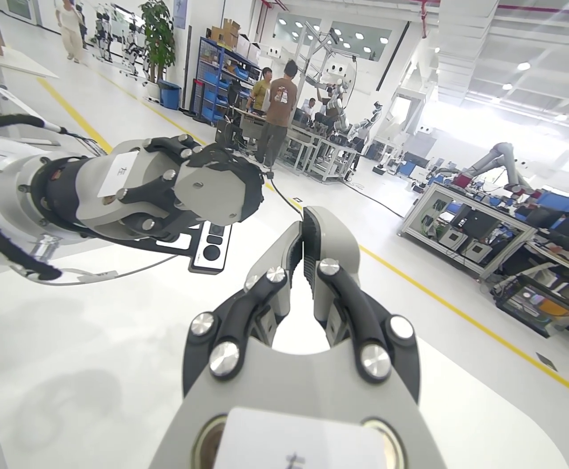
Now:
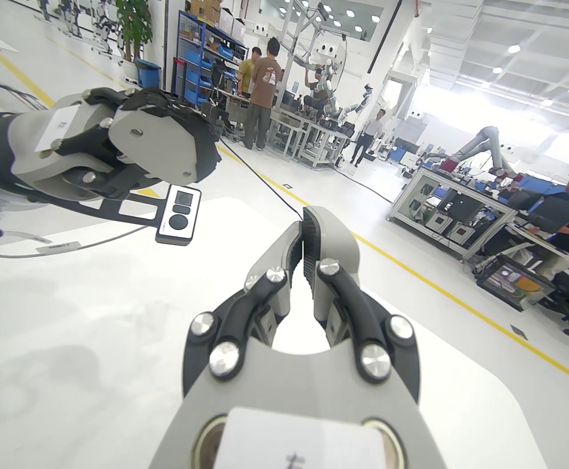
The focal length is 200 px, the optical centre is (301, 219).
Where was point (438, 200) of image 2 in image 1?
[451, 215]
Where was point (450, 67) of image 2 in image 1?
[459, 84]
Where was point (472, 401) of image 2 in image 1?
[502, 442]
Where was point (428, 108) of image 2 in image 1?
[437, 123]
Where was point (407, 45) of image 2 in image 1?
[415, 64]
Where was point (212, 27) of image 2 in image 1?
[230, 51]
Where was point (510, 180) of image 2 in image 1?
[527, 196]
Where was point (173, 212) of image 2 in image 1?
[207, 243]
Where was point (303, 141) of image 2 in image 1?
[313, 156]
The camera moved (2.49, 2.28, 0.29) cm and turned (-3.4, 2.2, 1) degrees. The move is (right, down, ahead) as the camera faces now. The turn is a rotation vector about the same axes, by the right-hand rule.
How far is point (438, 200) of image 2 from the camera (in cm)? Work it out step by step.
In image 1: (451, 215)
Lens distortion: small
With the camera's turn undone = (451, 215) rotated by (3.4, -2.2, -1) degrees = (440, 201)
Parallax in x = 440 − 438 = 2 px, too small to triangulate
Depth by eye ≈ 325.0 cm
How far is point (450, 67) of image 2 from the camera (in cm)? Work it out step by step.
In image 1: (459, 84)
Lens distortion: small
With the camera's turn undone = (459, 84) rotated by (3.4, -2.2, -1) degrees = (451, 68)
Parallax in x = 451 − 450 = 1 px, too small to triangulate
Depth by eye ≈ 509.2 cm
